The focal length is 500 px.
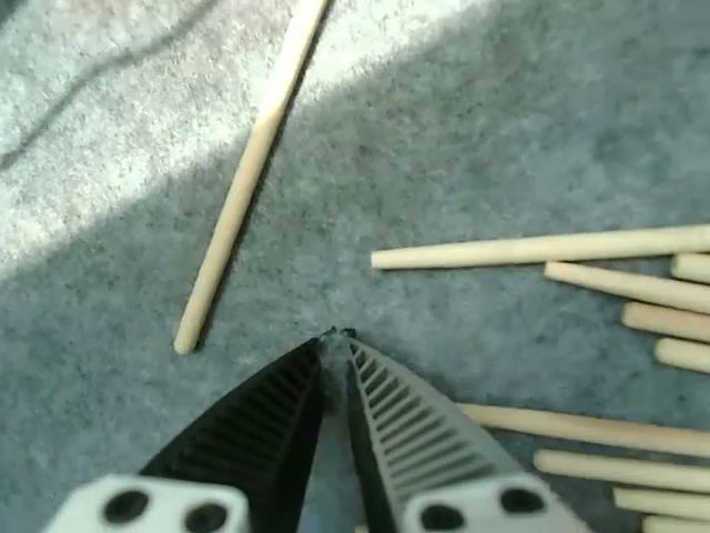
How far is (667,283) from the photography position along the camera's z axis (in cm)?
10.6

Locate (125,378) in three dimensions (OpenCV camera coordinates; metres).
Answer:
(-0.067, 0.032, 0.146)

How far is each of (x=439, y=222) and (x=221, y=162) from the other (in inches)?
2.21

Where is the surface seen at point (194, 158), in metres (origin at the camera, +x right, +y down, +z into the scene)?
(-0.040, -0.027, 0.126)

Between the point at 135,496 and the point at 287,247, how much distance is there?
66mm

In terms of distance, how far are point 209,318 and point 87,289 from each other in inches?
1.48

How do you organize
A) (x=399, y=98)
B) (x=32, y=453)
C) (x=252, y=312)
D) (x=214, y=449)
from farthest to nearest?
(x=32, y=453), (x=252, y=312), (x=399, y=98), (x=214, y=449)

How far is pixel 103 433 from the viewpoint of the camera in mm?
153

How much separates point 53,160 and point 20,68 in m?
0.025

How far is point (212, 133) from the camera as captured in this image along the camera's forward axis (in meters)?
0.124

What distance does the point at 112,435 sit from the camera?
15.3 centimetres

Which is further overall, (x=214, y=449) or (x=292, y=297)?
(x=292, y=297)

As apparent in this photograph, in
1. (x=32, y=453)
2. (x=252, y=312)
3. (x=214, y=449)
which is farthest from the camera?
(x=32, y=453)

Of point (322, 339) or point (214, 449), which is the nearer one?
point (214, 449)

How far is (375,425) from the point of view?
3.87 inches

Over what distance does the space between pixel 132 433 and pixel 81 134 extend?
87 millimetres

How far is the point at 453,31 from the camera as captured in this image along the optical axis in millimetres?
107

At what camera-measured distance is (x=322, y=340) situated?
12.8 cm

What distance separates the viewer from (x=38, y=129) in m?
0.135

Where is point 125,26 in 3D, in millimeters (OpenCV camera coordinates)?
(-56, -59, 123)

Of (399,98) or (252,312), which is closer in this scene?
(399,98)

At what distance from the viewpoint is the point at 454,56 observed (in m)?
0.108

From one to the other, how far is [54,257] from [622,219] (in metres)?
0.147
